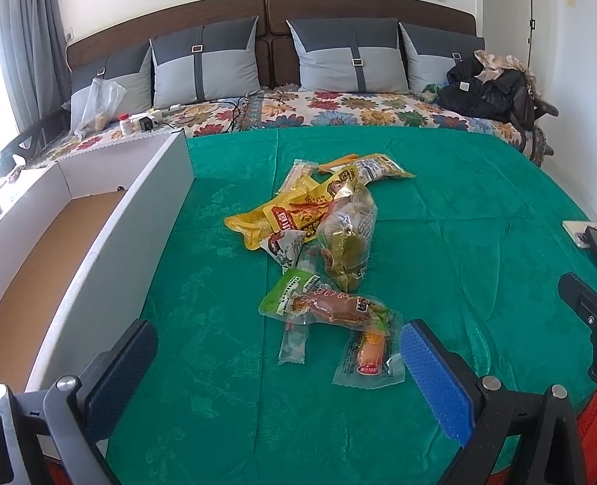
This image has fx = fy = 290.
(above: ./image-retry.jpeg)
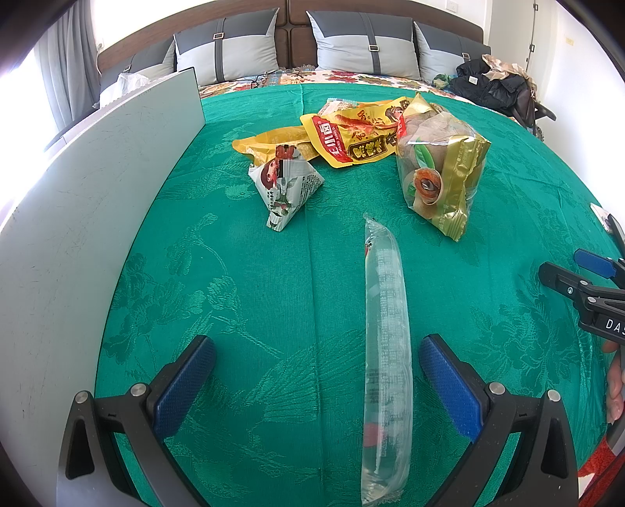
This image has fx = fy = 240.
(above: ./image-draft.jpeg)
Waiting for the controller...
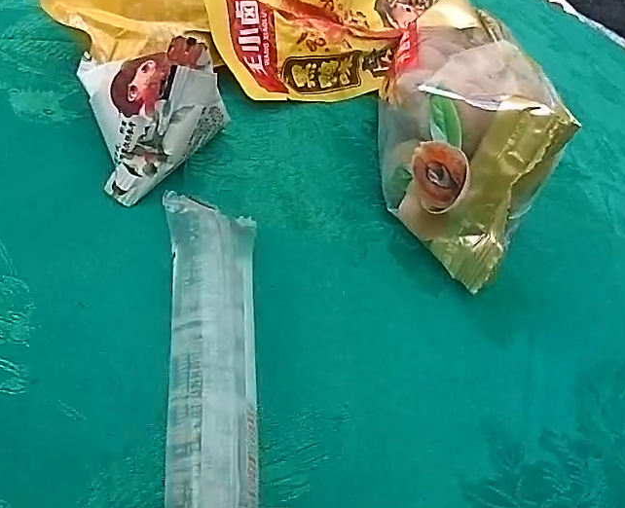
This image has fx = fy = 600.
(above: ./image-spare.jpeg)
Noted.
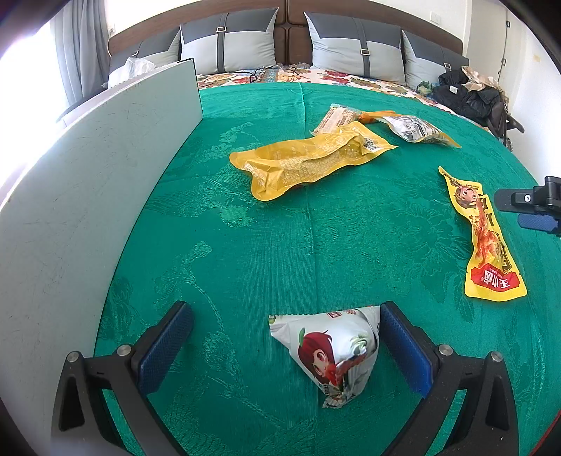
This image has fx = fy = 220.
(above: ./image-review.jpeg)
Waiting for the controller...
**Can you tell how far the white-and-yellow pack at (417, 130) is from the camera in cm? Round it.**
Approximately 22 cm.

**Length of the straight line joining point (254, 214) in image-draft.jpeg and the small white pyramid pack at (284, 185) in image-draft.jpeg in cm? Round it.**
approx 4 cm

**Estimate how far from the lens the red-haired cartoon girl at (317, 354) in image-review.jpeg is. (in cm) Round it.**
I'd say 8 cm.

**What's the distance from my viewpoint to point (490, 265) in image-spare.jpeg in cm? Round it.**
20 cm or so.

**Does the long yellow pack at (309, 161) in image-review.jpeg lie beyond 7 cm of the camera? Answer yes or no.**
Yes.

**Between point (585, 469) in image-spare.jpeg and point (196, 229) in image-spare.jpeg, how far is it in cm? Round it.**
The distance is about 15 cm.

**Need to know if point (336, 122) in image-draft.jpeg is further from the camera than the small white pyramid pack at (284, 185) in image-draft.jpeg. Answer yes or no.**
Yes.

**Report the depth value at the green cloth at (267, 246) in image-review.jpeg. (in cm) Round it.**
14 cm.

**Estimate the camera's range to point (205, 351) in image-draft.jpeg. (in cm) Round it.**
The camera is 10 cm from point (205, 351) in image-draft.jpeg.

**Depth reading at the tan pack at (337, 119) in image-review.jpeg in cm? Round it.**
Maybe 22 cm.

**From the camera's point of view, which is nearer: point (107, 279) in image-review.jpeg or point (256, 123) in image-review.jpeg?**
Point (107, 279) in image-review.jpeg is nearer the lens.

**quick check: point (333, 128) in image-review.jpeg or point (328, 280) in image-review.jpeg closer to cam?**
Point (328, 280) in image-review.jpeg sits closer.

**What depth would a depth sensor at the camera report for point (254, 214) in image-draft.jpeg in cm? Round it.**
Roughly 16 cm.

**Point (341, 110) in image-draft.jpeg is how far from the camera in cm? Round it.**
Roughly 26 cm.

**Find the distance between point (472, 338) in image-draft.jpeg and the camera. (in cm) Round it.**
Depth: 11 cm.

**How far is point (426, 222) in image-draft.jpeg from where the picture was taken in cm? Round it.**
The depth is 16 cm.

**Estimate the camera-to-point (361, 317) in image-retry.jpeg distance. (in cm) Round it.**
Maybe 24 cm.

